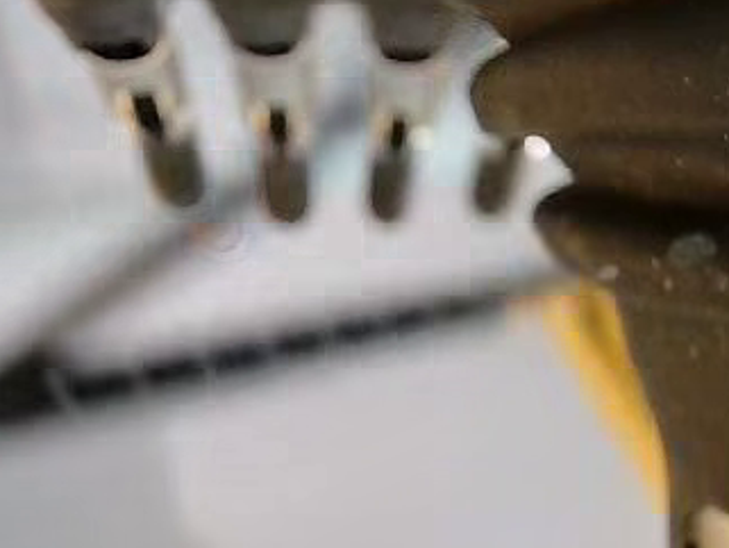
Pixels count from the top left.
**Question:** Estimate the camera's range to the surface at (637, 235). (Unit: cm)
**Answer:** Roughly 7.0 cm from the viewpoint.

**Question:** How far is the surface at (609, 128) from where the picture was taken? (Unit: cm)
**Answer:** Depth: 6.7 cm.

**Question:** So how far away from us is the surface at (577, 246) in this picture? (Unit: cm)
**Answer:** Depth: 7.8 cm.

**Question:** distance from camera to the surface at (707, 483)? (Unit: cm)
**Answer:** Estimated at 8.4 cm.

